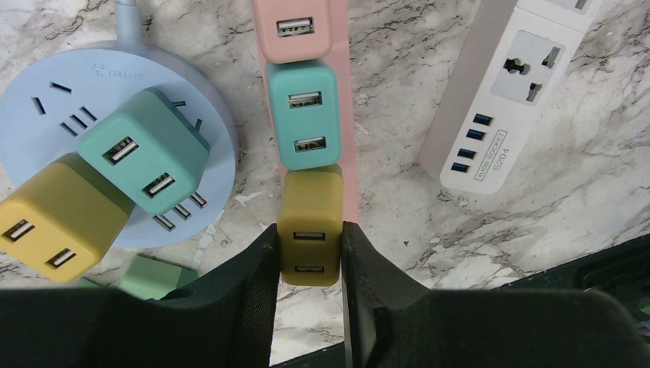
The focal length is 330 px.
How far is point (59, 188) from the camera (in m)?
0.14
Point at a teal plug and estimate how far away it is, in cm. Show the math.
Position in the image: (301, 82)
Endpoints: (299, 62), (312, 167)
Size in the image = sqrt((312 - 299)**2 + (167 - 62)**2) = 106 px
Actual size ~ 4.1 cm
Depth = focal length * actual size / size in the image = 330 * 4.1 / 106 = 12.8 cm
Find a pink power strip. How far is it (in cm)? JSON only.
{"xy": [337, 59], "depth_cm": 16.4}
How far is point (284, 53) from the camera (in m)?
0.12
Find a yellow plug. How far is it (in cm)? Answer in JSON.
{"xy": [66, 211], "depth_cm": 13.5}
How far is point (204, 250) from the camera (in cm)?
23.5
